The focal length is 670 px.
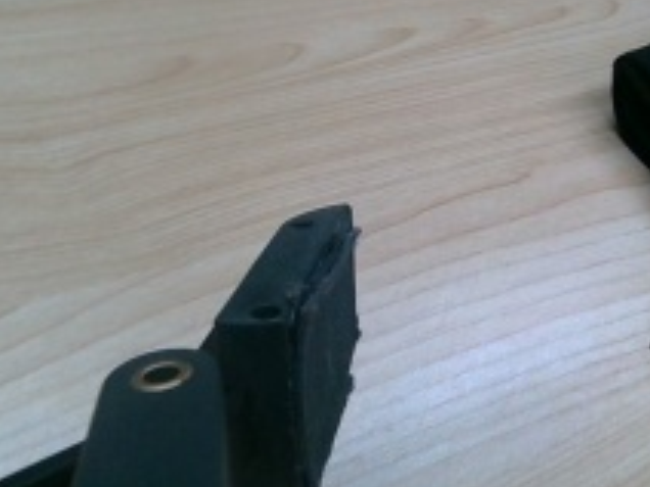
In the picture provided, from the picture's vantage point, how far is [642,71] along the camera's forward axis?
0.726 feet

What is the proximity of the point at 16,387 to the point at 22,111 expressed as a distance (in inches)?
4.02

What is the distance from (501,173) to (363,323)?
3.14 inches

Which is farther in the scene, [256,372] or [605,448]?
[605,448]

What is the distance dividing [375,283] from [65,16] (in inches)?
6.60

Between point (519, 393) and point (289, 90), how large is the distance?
0.457 ft

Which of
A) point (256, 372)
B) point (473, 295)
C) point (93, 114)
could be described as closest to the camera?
point (256, 372)

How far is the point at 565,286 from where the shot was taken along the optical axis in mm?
192

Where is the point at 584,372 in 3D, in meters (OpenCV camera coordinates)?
(0.070, 0.035, 0.173)

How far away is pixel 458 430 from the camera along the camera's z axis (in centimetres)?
16.1

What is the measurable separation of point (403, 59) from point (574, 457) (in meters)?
0.170

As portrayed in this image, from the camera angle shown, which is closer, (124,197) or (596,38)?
(124,197)

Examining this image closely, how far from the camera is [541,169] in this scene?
0.225m

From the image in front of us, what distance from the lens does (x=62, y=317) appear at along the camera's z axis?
0.592 ft

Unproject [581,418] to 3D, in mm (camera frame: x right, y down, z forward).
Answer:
(66, 45, 164)

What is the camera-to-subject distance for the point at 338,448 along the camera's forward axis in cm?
15.8

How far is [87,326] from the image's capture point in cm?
17.9

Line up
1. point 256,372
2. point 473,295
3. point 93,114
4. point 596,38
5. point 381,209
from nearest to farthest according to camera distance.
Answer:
point 256,372 → point 473,295 → point 381,209 → point 93,114 → point 596,38

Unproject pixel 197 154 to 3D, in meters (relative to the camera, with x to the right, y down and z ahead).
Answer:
(-0.039, -0.029, 0.222)

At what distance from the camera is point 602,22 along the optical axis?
11.77 inches

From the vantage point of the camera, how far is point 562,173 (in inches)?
8.87

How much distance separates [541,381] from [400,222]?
0.215ft
